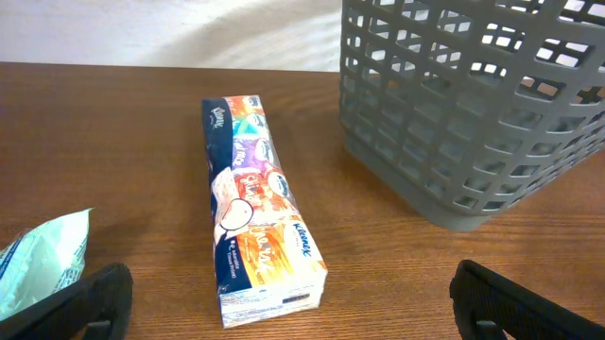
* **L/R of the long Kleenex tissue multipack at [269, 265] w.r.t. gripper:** Left.
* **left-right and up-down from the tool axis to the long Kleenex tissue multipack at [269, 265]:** Left by 2.2 centimeters, then down by 7.6 centimeters.
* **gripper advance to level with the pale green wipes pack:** 9.3 centimeters.
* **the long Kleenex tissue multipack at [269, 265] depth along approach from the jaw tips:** 8.7 centimeters.
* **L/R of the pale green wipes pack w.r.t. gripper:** Left.
